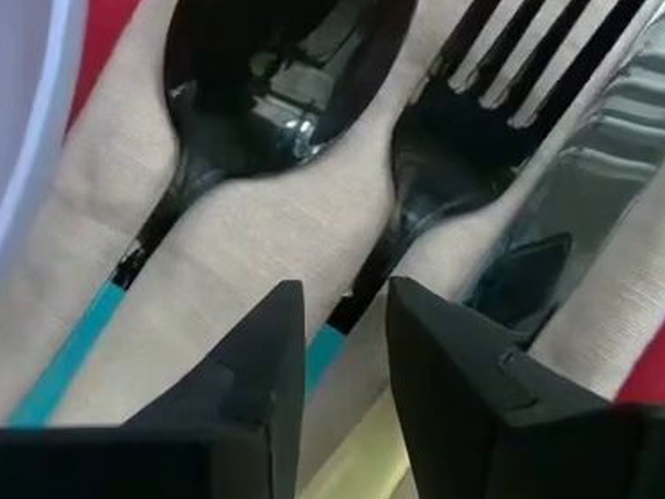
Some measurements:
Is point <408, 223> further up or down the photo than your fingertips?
In the photo, point <408, 223> appears further up.

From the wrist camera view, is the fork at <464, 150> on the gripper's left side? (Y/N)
N

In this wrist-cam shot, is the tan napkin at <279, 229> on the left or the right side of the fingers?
Pretty sure it's left.

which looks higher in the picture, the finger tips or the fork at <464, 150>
The fork at <464, 150> is higher in the picture.

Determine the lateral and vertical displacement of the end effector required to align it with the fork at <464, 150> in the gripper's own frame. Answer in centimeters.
You'd move 2.3 centimeters right and 2.6 centimeters up.

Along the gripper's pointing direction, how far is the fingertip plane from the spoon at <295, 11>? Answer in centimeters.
The spoon at <295, 11>: 2.1 centimeters.

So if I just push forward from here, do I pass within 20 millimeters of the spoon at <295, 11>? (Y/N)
N

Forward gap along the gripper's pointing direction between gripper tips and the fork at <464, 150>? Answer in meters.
Roughly 0.011 meters.

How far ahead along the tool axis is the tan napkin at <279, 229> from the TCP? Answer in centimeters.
That'd be 1.4 centimeters.

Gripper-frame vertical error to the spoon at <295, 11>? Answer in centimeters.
Go 5.1 centimeters up.

